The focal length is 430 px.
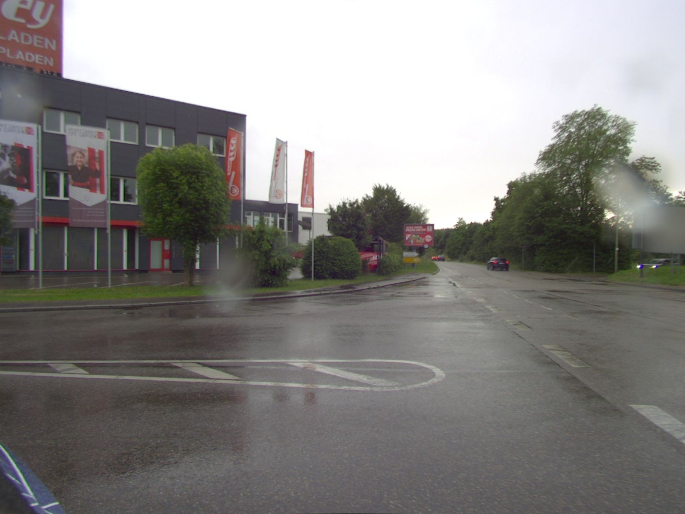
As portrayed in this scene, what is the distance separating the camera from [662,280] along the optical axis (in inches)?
918

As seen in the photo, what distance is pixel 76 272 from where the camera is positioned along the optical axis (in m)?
27.6

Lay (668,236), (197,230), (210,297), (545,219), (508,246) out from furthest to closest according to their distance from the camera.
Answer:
(508,246)
(545,219)
(668,236)
(197,230)
(210,297)

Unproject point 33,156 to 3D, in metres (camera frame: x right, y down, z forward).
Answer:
(-12.29, -3.88, 17.33)

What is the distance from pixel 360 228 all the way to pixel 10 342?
21.9 m

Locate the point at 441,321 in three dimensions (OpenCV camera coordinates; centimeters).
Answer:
(224, 143, 958)

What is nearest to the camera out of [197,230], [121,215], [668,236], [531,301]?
[531,301]

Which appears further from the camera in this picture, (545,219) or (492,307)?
(545,219)

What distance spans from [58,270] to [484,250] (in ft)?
202

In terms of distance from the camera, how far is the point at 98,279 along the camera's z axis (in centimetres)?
2824

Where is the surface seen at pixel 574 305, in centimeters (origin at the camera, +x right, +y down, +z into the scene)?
(704, 143, 1275)

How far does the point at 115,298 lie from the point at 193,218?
4.59m

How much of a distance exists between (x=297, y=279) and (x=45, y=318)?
15.9 meters

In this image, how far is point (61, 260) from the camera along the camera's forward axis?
2721 centimetres

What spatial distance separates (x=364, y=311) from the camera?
1216 cm

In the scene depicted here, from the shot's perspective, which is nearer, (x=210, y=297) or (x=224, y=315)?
(x=224, y=315)

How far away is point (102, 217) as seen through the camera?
721 inches

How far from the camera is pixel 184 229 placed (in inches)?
697

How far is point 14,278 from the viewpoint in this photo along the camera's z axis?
84.3 ft

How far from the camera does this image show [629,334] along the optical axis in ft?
25.5

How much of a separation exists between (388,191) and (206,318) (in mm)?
49274

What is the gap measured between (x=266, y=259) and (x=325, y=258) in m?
6.01

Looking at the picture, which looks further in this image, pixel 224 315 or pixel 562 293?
pixel 562 293
